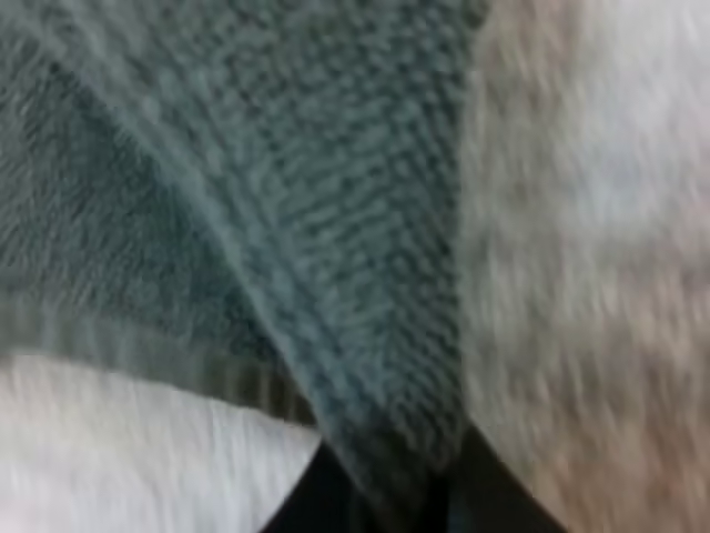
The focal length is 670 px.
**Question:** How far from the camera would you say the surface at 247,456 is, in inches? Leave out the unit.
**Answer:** 5.9

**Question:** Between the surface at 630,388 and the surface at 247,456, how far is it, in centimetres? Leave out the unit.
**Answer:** 8.3

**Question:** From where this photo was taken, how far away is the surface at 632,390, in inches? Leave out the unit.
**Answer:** 4.2

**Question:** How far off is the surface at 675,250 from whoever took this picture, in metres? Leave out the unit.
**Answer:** 0.100

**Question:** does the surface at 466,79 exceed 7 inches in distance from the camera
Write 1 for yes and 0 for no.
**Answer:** 0

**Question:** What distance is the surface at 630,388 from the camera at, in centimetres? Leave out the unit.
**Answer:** 10.8

